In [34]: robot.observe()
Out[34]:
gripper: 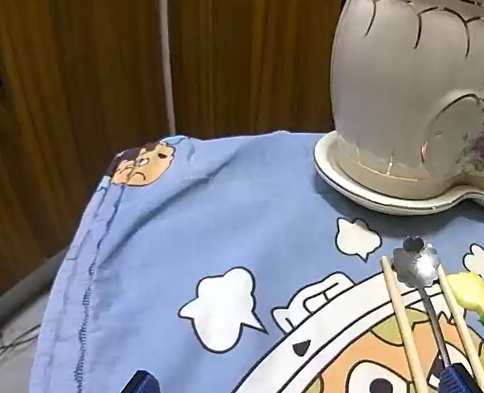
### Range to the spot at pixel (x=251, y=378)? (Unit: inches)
5.3

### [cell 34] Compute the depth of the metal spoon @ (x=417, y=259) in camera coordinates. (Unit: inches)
7.3

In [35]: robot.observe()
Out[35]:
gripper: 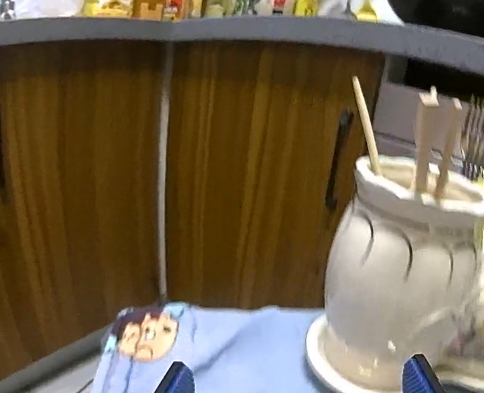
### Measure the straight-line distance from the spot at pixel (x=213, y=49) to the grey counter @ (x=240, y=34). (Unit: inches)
3.9

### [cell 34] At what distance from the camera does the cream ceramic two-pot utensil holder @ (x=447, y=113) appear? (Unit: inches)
6.1

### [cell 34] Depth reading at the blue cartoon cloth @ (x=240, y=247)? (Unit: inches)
7.6

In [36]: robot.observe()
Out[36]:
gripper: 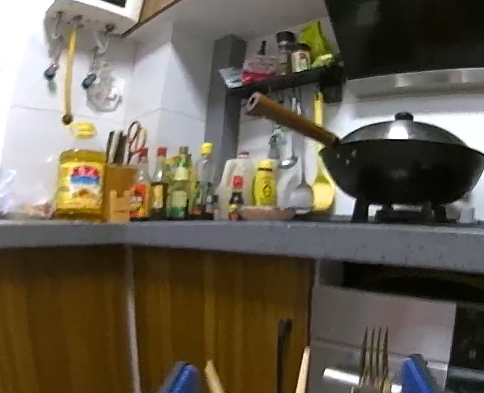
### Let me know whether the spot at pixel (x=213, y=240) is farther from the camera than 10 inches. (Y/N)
Y

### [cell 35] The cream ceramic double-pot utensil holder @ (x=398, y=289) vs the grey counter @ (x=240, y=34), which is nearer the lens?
cream ceramic double-pot utensil holder

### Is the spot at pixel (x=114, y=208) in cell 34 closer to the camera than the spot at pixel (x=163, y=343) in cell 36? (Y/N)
Y

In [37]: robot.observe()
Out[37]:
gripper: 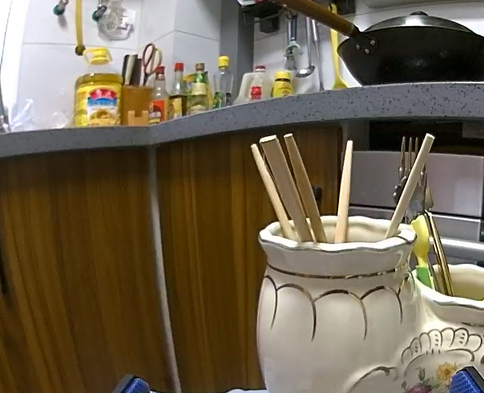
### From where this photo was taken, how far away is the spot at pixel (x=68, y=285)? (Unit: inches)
27.4

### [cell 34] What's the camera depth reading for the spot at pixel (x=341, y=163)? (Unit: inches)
8.7

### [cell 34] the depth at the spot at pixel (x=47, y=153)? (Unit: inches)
26.7

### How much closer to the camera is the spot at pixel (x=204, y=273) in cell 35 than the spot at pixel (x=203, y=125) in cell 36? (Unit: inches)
22.1

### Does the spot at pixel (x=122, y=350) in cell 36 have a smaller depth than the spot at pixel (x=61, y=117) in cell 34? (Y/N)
N

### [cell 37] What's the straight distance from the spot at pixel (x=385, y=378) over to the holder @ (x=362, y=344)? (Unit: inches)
0.9

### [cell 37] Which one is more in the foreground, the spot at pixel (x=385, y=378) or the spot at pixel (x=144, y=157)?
spot at pixel (x=385, y=378)

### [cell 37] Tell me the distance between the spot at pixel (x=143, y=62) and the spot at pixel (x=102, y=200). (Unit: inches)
26.3

